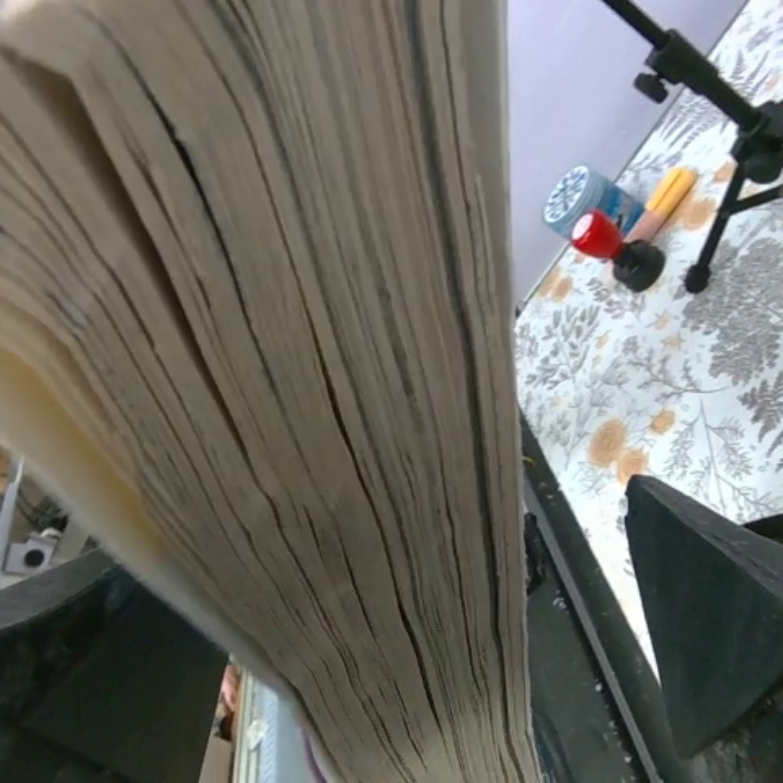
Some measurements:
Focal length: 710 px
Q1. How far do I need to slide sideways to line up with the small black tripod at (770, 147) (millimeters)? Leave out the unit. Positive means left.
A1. -204

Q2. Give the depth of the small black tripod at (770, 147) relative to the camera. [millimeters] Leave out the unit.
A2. 437

